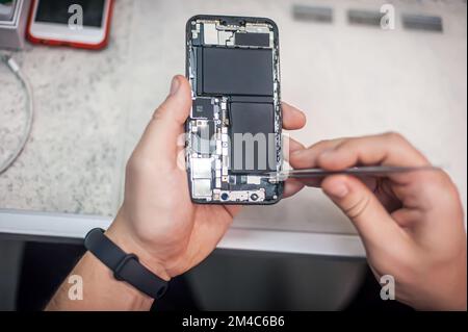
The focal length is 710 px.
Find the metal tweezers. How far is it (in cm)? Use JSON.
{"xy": [349, 172], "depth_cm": 50.0}
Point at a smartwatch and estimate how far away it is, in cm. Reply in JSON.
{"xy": [124, 264], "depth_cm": 53.0}
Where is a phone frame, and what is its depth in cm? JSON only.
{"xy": [188, 119], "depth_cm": 53.7}
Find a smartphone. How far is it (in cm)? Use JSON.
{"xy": [233, 110], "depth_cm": 54.0}
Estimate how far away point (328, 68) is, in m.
0.617
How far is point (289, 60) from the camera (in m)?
0.616
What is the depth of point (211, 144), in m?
0.535
